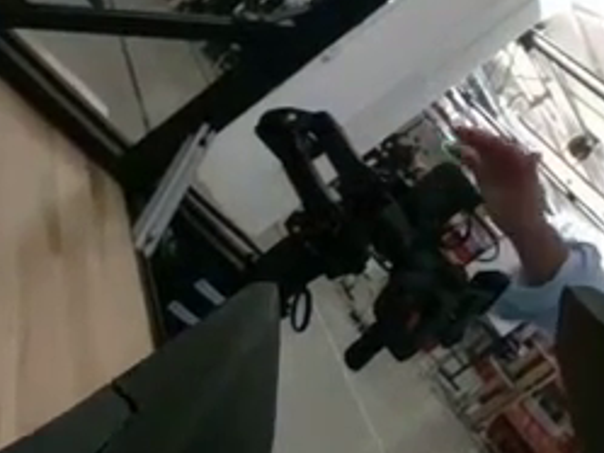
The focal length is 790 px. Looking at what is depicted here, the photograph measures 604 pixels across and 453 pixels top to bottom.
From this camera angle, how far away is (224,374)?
78 millimetres

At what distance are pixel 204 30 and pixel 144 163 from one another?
0.509 ft

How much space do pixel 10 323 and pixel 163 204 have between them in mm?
235

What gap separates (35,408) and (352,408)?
2942mm

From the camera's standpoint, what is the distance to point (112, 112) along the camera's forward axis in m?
0.626

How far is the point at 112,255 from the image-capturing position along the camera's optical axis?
0.499m

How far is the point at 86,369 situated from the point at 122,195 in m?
0.192

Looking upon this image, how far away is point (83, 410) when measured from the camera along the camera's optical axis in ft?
0.233

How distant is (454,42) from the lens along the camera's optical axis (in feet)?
11.974

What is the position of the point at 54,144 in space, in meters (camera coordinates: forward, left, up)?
(0.521, 0.161, 0.054)

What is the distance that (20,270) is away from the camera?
0.401 m

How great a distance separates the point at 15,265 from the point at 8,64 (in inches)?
7.30

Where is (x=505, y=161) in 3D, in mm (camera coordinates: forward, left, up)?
(624, -165, 53)

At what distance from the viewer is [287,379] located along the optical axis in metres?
2.859

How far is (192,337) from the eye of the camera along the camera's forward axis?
88 millimetres

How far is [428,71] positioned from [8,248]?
3.487 m

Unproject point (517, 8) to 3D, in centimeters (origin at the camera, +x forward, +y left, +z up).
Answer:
(363.6, -103.0, 104.1)

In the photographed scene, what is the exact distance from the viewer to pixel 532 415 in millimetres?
3776
